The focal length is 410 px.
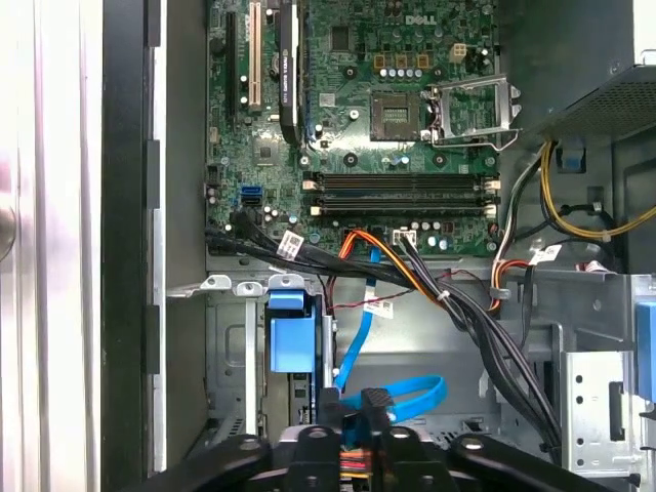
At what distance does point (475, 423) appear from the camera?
348 mm

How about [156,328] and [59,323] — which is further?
[59,323]

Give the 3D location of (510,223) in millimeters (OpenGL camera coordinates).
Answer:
(155, 22, -338)

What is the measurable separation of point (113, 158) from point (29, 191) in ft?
0.798

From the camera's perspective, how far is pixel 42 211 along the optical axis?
0.356 m

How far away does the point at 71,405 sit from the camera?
0.352 m

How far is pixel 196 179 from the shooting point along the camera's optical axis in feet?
0.988

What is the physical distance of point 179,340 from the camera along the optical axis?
0.896 ft

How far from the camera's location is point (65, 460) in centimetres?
35.1

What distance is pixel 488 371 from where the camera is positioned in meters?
0.244

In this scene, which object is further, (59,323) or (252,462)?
(59,323)

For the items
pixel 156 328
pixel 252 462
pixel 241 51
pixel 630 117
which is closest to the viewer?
pixel 252 462

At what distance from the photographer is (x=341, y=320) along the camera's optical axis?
35.4 cm

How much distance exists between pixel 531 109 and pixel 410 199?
110 mm

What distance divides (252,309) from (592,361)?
167 millimetres

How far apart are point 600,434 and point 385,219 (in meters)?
0.197

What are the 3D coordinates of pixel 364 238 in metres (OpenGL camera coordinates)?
(0.029, 0.009, -0.304)
